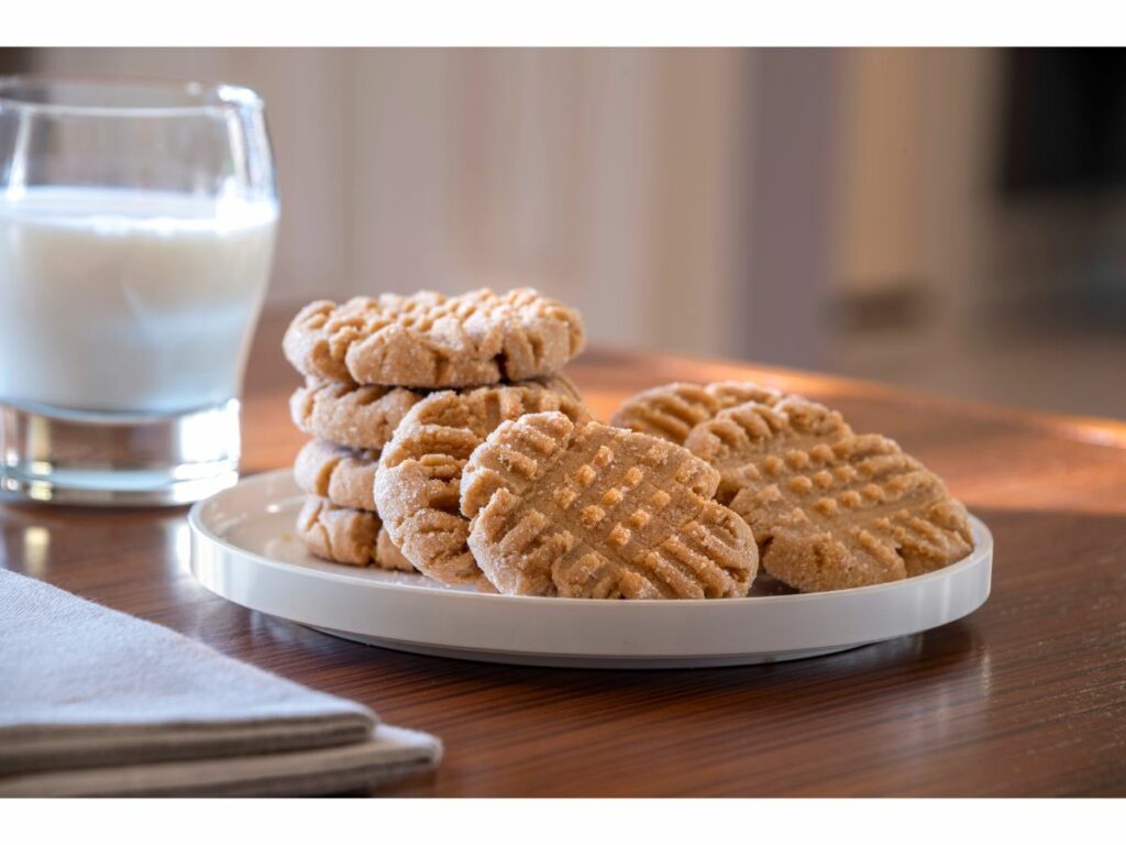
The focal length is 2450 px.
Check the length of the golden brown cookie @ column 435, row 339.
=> 2.9 inches.
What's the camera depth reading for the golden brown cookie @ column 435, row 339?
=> 23.6 inches.
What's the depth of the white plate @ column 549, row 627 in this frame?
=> 20.8 inches.
